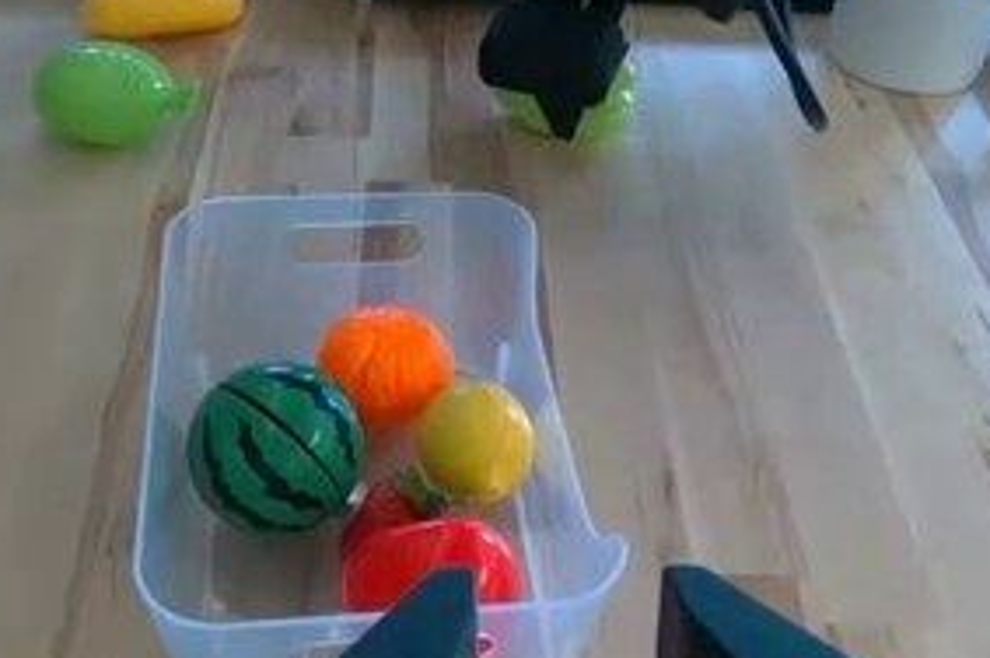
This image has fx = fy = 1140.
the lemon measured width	0.041 m
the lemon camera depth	0.405 m
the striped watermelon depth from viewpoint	0.387 m
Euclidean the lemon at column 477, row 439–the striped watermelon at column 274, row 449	0.071 m
